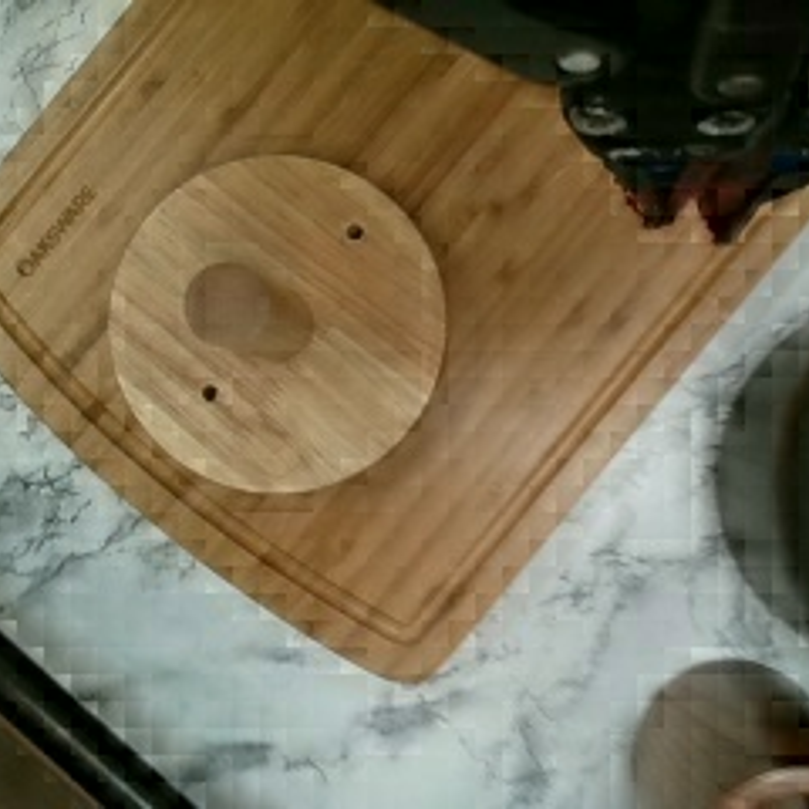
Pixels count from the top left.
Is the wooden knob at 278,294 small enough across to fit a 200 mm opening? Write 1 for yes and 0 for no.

1

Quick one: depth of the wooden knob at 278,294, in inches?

The camera is 15.3 in from the wooden knob at 278,294.

